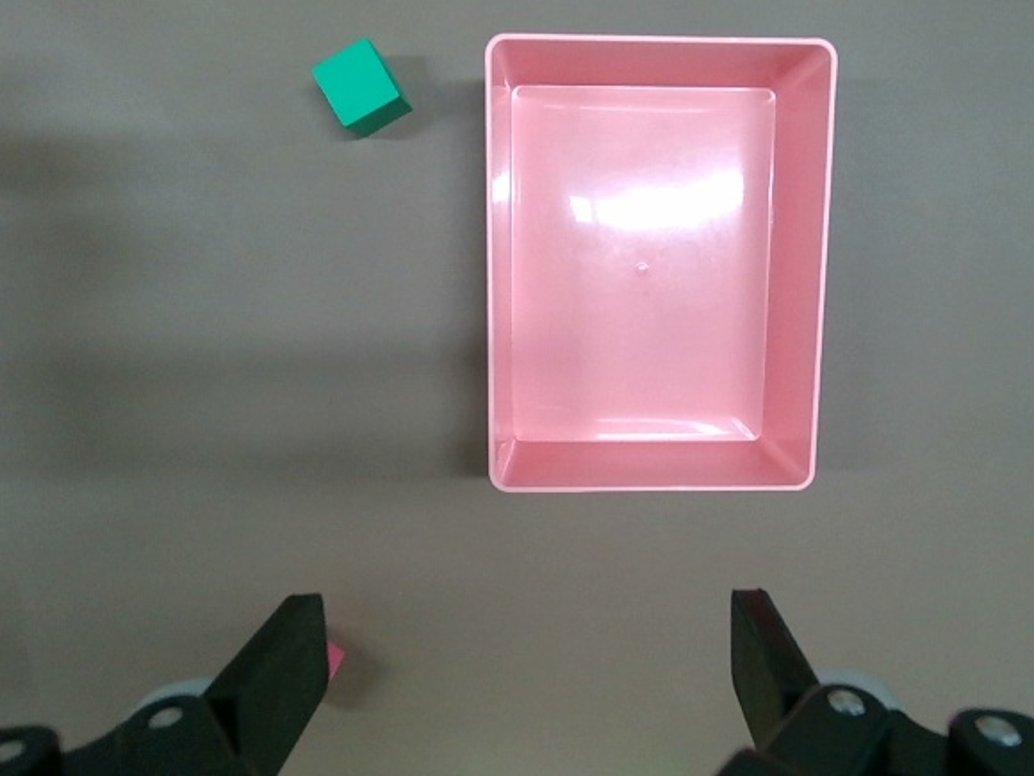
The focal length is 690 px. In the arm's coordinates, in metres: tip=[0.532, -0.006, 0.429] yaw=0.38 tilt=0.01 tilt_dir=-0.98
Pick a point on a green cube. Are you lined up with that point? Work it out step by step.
Green cube: pixel (366, 99)
Spot straight below the gripper: (555, 356)
Gap right in the image ≈ -0.135 m
Gap up in the image ≈ 0.200 m
Image right, in the arm's axes = (cos(yaw), sin(yaw)) = (cos(0.38), sin(0.38)) = (0.929, 0.371)
Image up, in the arm's axes = (-sin(yaw), cos(yaw)) = (-0.371, 0.929)
Move = gap right * image right + gap up * image up = -0.135 * (0.929, 0.371) + 0.200 * (-0.371, 0.929) = (-0.200, 0.136) m
New position = tip + move = (0.532, -0.006) + (-0.200, 0.136) = (0.332, 0.130) m
Length of the move = sqrt((-0.200)^2 + 0.136^2) = 0.242 m
Lined up (within 0.02 m)? 0.242 >= 0.02, so no
